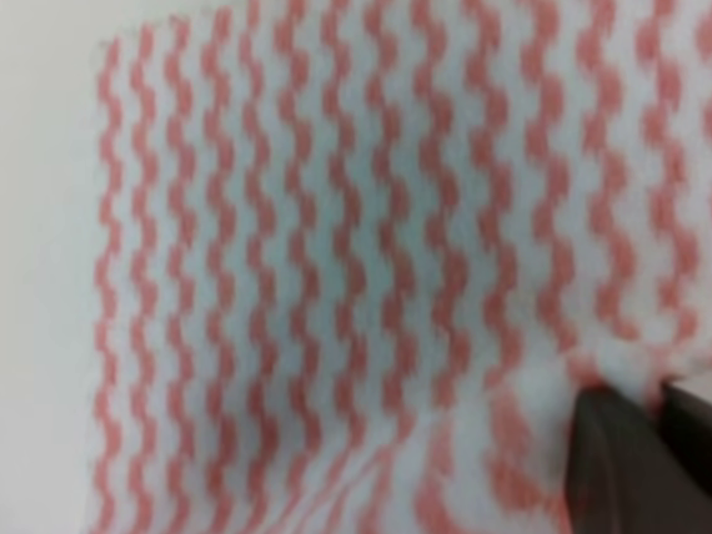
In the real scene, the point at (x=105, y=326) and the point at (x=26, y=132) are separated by 0.08 m, point to point.
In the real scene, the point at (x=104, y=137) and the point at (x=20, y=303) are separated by 0.06 m, point to point.
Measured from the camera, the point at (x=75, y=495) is 0.24 m away.
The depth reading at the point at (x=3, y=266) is 0.26 m.
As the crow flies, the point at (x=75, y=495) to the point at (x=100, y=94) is 0.13 m.
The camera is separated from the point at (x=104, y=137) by 0.25 m.
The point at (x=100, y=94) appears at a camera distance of 0.25 m.
